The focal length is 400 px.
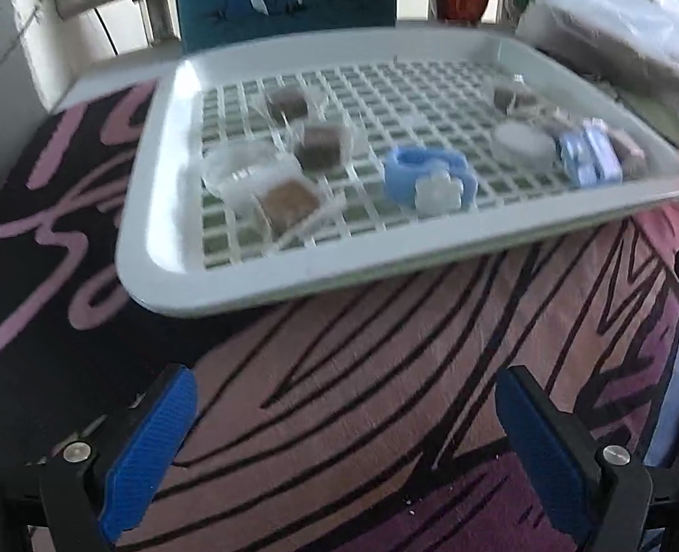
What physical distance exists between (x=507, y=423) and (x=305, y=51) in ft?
1.004

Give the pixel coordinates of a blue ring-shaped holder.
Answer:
(423,168)

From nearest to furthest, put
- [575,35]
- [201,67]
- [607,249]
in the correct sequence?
[607,249] → [201,67] → [575,35]

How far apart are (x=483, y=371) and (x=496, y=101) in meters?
0.202

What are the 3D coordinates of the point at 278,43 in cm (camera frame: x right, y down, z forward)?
(-5.0, -18.9, 28.7)

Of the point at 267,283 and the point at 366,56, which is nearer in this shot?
the point at 267,283

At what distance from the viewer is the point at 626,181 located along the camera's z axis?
203 mm

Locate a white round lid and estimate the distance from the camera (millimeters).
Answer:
[522, 141], 204 millimeters

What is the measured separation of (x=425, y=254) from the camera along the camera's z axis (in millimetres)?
130

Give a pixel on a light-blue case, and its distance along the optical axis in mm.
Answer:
[591, 152], 177 mm

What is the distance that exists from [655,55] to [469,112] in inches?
11.92

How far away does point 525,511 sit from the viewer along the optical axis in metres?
0.105

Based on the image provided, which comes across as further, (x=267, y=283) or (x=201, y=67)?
(x=201, y=67)

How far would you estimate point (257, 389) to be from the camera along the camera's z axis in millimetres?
138

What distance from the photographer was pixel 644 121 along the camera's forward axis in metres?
0.286

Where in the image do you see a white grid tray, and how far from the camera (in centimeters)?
[185,251], 16.5 centimeters

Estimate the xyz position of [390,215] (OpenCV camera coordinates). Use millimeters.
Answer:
(23, -27, 179)

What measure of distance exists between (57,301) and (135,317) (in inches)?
1.97

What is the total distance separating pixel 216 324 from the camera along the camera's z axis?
0.512ft

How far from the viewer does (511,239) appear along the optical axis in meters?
0.138

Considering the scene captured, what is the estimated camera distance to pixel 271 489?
0.114m
